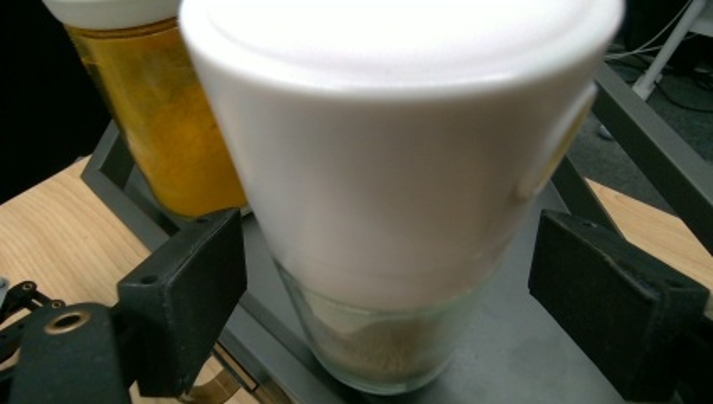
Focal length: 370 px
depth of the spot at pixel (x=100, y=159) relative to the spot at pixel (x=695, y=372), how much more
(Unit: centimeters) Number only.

14.5

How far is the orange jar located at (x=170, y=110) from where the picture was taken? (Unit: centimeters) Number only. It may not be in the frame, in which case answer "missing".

14.3

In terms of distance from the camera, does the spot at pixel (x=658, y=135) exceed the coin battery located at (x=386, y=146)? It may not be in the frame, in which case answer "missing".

missing

